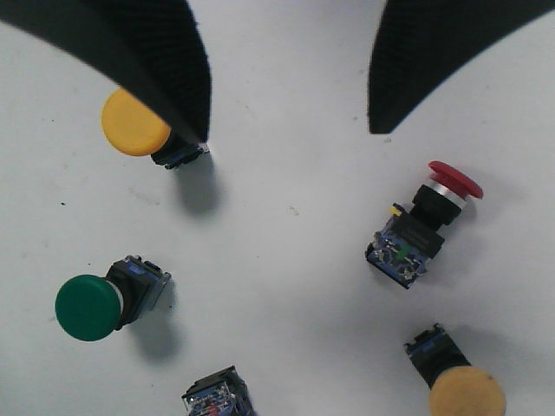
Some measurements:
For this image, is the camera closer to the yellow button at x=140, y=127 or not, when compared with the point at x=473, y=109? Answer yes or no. yes
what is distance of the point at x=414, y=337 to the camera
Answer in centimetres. 29.6
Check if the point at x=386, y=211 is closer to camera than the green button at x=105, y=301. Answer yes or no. no
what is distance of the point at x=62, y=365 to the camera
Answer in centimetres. 32.5
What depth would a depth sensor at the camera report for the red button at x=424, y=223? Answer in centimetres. 26.5
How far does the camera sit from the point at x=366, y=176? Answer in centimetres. 29.3
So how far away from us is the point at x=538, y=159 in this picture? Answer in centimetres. 28.0
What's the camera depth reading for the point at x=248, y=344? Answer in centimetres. 31.1
